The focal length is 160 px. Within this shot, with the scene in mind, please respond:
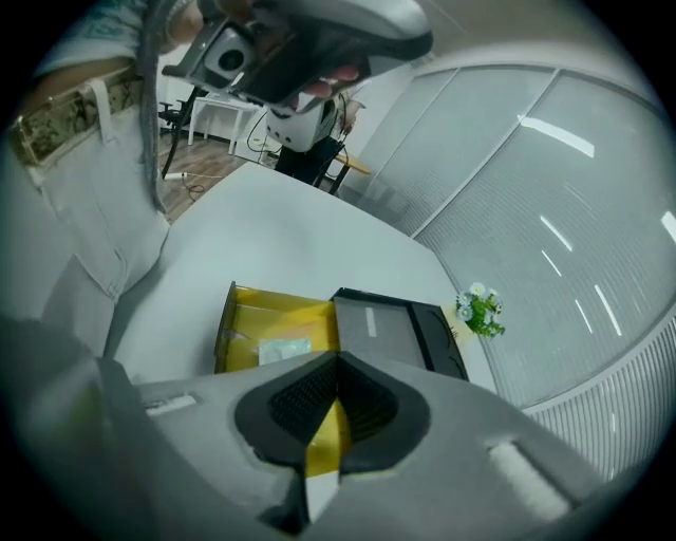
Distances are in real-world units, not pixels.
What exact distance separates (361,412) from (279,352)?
13.5 cm

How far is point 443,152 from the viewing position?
2.993 ft

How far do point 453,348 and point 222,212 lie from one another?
0.510 meters

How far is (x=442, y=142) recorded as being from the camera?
926 mm

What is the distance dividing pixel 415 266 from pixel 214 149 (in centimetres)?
315.6

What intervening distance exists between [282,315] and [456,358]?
1.006 ft

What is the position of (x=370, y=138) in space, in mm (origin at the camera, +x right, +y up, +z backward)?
(528, 2227, -2173)

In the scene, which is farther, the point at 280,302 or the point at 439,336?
the point at 439,336

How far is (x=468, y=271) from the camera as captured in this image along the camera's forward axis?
26.28 inches

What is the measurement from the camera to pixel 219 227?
24.1cm

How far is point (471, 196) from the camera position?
2.300 feet

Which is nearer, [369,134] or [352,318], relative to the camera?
[352,318]

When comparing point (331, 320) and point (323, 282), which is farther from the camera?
point (323, 282)

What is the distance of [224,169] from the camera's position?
1.558 metres

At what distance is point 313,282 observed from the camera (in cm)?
27.9

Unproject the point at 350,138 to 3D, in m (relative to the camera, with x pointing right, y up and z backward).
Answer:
(0.193, 2.213, -2.182)

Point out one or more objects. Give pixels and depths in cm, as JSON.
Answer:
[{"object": "small pale packet", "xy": [282, 350], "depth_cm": 18.0}, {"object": "yellow drawer", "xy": [268, 316], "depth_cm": 19.8}, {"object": "black box", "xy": [393, 330], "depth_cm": 21.6}]

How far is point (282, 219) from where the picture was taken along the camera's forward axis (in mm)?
341
